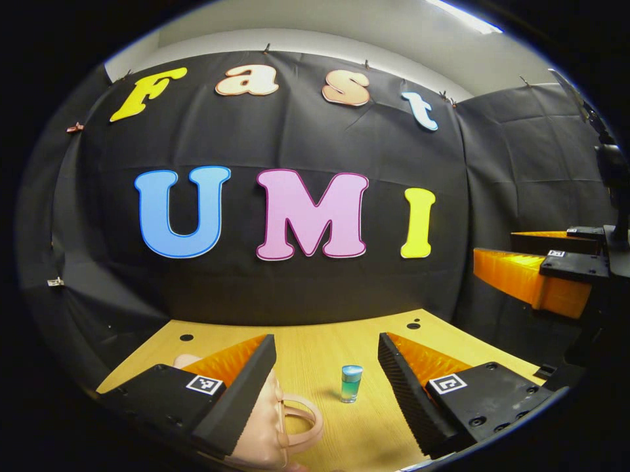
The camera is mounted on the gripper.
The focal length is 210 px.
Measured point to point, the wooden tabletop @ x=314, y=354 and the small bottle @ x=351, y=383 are 10.4 inches apart.
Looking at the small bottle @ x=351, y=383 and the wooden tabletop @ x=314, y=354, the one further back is the wooden tabletop.
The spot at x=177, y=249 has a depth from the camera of 22.6 inches.
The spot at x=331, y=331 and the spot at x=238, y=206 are 22.9 inches apart.
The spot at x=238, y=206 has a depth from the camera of 24.6 inches.
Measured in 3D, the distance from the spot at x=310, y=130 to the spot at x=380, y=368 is 35.0 inches.
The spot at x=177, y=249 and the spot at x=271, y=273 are 12.9 inches apart.
